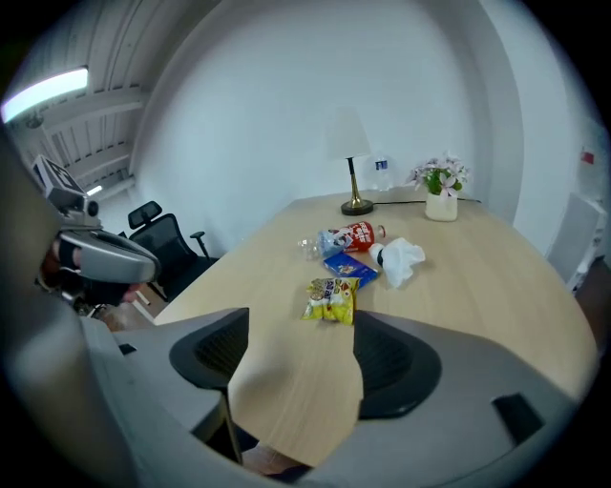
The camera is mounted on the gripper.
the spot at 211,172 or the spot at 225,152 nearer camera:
The spot at 225,152
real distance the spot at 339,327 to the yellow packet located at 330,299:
4.6 centimeters
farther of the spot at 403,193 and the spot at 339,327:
The spot at 403,193
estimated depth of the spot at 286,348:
18.1 centimeters
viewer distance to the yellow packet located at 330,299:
19.2 centimeters
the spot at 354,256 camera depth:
31.7 centimeters
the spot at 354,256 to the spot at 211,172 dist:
146.0 centimeters
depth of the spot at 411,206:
45.9 centimeters
